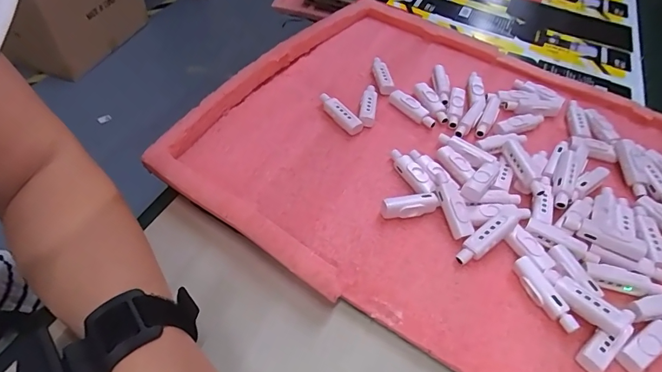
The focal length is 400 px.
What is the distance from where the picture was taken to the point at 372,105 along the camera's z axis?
404 millimetres

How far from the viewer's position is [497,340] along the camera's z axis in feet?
0.891

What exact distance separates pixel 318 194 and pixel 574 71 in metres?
0.428

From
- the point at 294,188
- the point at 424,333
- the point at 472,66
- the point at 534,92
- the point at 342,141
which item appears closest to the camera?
the point at 424,333

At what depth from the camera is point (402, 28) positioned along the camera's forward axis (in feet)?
1.702

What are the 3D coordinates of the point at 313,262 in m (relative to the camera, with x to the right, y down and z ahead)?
(-0.012, 0.054, 0.283)

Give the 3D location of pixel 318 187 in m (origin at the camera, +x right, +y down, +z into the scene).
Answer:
(-0.010, 0.001, 0.346)

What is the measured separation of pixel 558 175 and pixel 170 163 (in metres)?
0.331

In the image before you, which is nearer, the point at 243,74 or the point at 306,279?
the point at 306,279

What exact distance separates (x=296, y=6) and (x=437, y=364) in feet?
3.456

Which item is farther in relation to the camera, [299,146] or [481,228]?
[299,146]

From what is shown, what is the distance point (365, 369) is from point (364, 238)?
0.309 ft

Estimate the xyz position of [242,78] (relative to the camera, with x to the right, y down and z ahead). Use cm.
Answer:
(-9.0, -10.9, 40.8)

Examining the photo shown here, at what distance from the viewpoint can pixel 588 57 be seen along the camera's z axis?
22.26 inches

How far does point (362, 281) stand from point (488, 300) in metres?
0.092

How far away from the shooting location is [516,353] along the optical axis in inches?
10.53

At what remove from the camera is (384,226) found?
1.068 feet

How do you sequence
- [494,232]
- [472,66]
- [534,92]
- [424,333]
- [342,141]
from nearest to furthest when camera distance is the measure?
1. [424,333]
2. [494,232]
3. [342,141]
4. [534,92]
5. [472,66]

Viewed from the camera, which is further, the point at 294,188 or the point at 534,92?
the point at 534,92

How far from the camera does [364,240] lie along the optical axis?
31.3 cm

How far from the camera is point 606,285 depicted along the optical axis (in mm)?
299

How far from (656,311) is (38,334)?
40.0cm

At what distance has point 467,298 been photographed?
29.0cm
